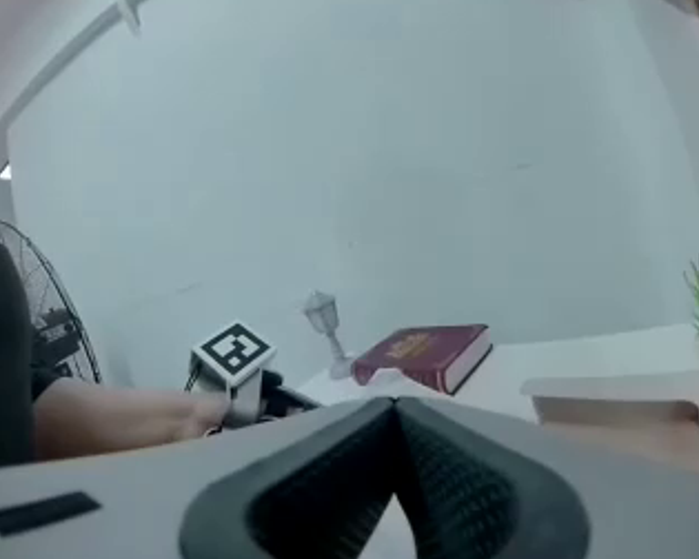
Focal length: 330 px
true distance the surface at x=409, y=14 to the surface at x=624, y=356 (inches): 35.2
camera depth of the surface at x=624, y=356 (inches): 14.3
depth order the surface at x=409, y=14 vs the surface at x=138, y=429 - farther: surface at x=409, y=14
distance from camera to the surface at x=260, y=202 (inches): 35.5
